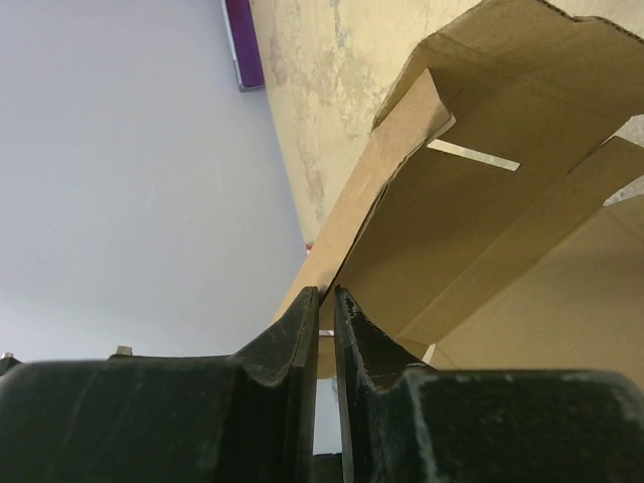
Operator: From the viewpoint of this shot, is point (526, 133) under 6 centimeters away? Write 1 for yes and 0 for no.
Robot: 0
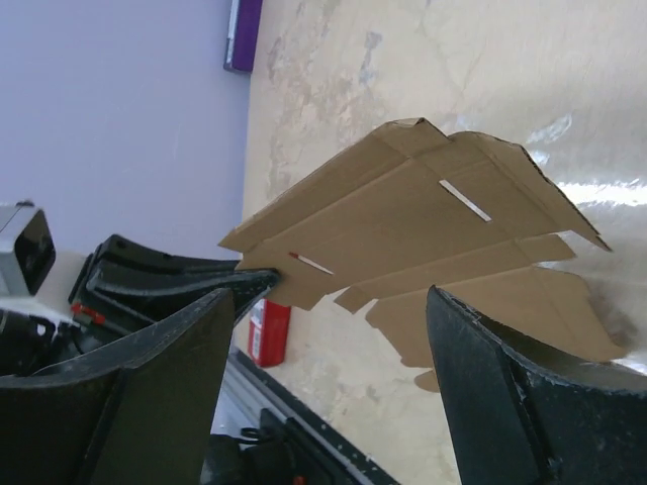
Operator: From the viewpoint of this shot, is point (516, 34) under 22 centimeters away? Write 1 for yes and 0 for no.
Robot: 0
